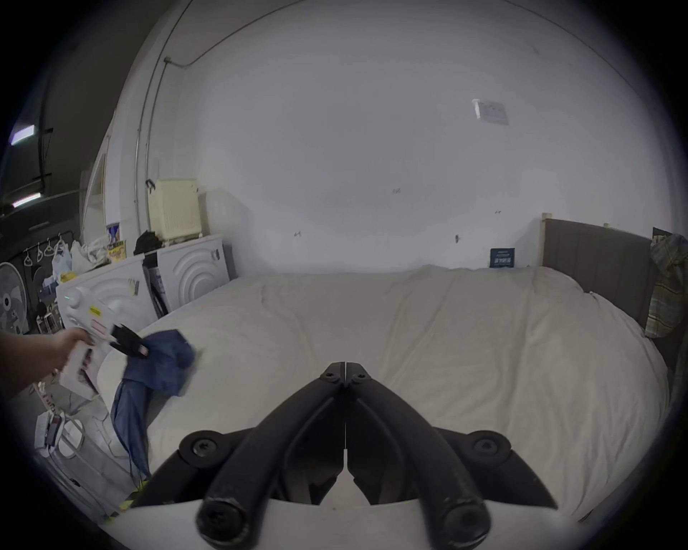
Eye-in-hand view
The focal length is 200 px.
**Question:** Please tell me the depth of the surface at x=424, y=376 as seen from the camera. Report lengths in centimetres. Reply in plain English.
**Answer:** In this image, the depth of the surface at x=424, y=376 is roughly 37.0 centimetres.

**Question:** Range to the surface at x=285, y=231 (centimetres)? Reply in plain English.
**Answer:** Seen from the camera, the surface at x=285, y=231 lies at a depth of 131.1 centimetres.

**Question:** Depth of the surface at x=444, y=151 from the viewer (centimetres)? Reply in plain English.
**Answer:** From the lens, the surface at x=444, y=151 is about 91.7 centimetres away.

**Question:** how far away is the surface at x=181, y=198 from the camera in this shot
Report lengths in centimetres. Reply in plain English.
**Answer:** Measured from the camera, the surface at x=181, y=198 is 113.2 centimetres away.

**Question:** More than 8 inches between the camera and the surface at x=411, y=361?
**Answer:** Yes

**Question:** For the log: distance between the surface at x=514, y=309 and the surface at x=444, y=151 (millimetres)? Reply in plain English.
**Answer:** Taking depth into account, the surface at x=514, y=309 and the surface at x=444, y=151 are 903 millimetres apart.

